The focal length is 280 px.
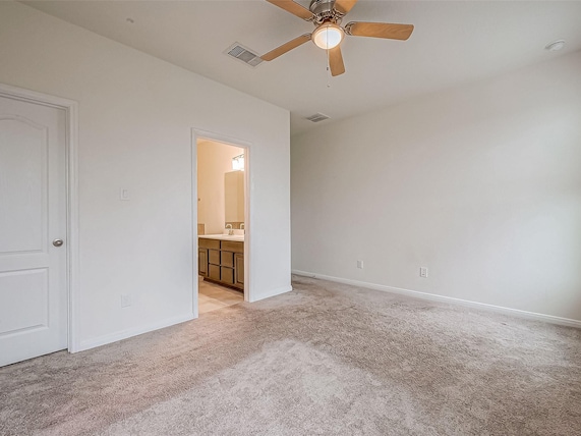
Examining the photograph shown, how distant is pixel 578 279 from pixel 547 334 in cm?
68

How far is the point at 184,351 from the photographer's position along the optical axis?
2.29m

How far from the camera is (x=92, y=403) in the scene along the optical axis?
1634 mm

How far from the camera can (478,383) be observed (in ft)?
6.20

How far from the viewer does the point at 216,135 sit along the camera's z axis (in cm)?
326

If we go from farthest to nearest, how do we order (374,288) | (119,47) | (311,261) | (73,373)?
(311,261)
(374,288)
(119,47)
(73,373)

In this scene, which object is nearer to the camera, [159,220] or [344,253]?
[159,220]

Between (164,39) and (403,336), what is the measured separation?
3499 mm

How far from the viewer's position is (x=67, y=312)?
2.28m

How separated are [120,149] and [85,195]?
1.67 feet

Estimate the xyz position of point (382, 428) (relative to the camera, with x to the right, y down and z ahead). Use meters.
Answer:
(0.48, 1.12, 1.48)

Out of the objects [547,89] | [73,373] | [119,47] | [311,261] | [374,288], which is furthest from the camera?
[311,261]

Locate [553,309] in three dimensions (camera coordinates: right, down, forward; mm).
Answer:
(2754, 958, 2967)

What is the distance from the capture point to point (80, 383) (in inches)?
72.4

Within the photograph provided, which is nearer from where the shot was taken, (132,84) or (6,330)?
(6,330)

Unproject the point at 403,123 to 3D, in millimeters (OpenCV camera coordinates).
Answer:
(1614, -1349, 4003)

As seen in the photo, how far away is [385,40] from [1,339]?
3.96m

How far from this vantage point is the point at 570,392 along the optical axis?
1800 millimetres

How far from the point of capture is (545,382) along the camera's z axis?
1910mm

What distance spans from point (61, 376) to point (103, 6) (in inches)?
107

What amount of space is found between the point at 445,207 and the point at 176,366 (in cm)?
352

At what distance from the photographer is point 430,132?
3759 millimetres

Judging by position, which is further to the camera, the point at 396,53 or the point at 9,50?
the point at 396,53
